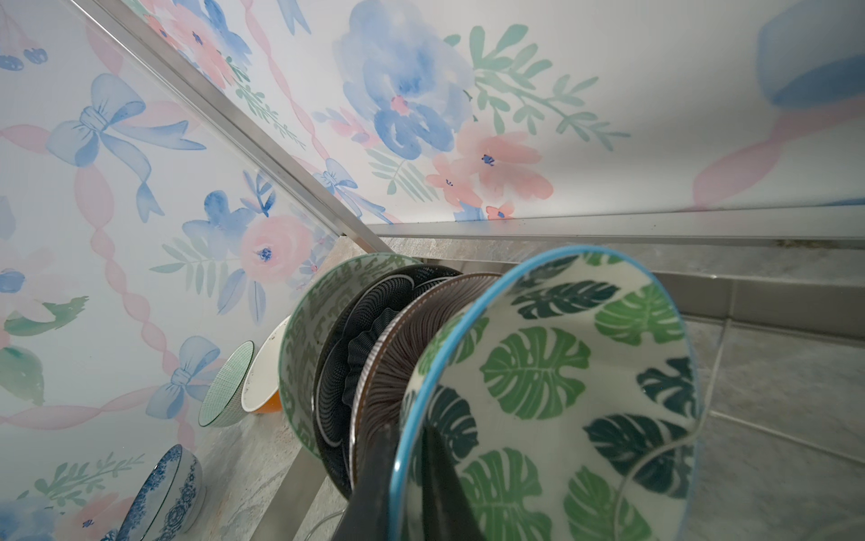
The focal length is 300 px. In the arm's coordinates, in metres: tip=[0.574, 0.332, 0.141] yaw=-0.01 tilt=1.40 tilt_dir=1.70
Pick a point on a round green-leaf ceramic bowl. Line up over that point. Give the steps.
Round green-leaf ceramic bowl: pixel (551, 384)
Spot straight below the gripper: (467, 479)
Offset right in the picture ≈ 0.039 m
Offset up in the picture ≈ 0.026 m
Picture right, in the arm's axes = (cos(yaw), sin(yaw)) = (cos(-0.01), sin(-0.01)) = (1.000, -0.010)
Picture up, in the arm's axes = (-sin(yaw), cos(yaw)) = (0.010, 1.000)
Move = offset right × picture right + offset up × picture up = 0.039 × (1.000, -0.010) + 0.026 × (0.010, 1.000) = (0.039, 0.026) m
New position = tip + move = (0.574, 0.332) + (0.039, 0.026) = (0.613, 0.358) m
Distance to move = √(0.039² + 0.026²) = 0.047 m
Lined up already (within 0.02 m)? 0.047 ≥ 0.02, so no
